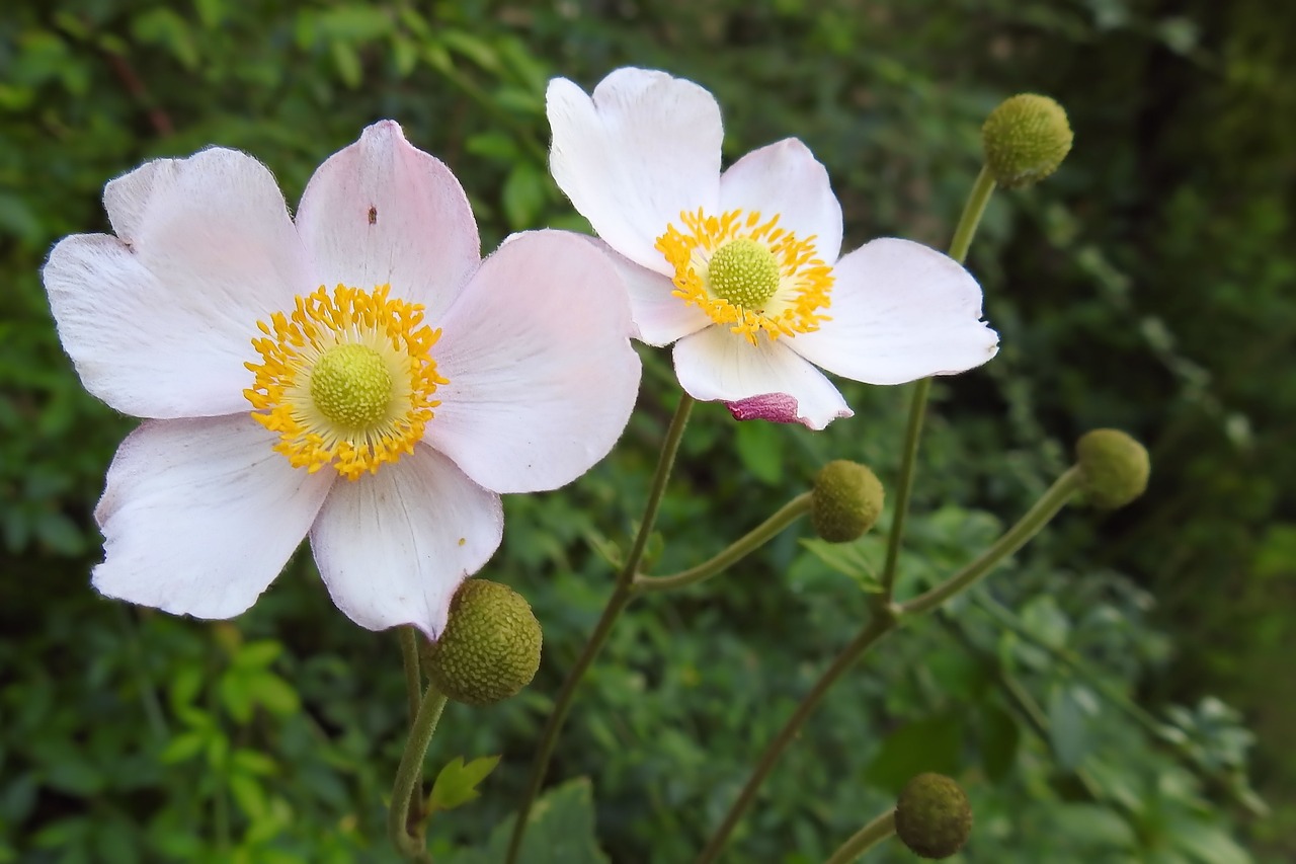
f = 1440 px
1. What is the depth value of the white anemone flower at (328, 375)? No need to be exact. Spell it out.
seventeen centimetres
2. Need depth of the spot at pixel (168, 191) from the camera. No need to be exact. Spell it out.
sixteen centimetres
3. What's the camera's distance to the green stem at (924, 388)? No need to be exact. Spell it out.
nineteen centimetres
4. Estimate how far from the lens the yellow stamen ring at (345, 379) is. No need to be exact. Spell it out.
seventeen centimetres
